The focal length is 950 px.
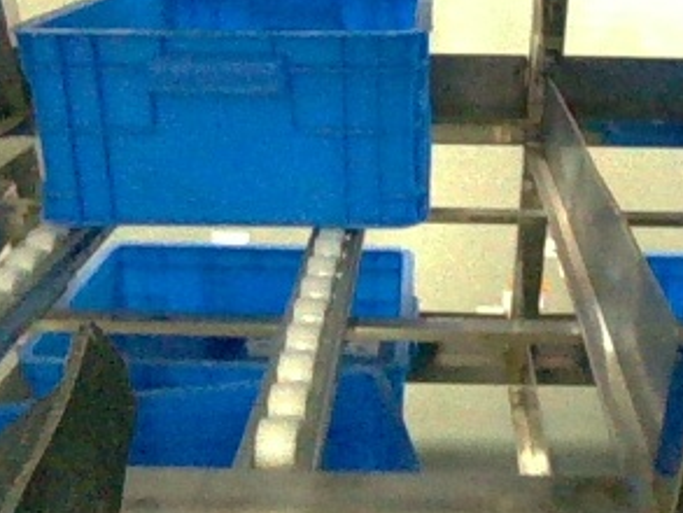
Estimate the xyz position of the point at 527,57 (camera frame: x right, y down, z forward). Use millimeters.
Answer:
(223, -241, 1104)

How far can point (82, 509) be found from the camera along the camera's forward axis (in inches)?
3.62

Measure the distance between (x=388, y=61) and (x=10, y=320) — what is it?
0.330 m

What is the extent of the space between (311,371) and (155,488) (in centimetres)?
13.2

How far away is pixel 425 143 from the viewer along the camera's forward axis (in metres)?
0.755

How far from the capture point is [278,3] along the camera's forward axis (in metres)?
1.111

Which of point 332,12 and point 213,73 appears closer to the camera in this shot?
point 213,73

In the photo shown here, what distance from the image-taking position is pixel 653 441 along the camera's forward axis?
544 mm

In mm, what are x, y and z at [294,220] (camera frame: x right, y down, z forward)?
(-37, -31, 775)

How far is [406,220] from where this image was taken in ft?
2.525

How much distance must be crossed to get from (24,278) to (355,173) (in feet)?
0.851

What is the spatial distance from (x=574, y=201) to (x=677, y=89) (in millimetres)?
333

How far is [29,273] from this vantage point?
0.742m

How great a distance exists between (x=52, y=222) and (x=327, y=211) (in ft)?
0.733

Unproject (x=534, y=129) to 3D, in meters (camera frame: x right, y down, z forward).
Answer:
(0.229, -0.152, 1.097)

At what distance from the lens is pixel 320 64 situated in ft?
2.327

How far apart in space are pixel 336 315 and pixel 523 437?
2.050 feet

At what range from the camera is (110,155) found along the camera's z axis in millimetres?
762

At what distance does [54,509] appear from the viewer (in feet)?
0.288
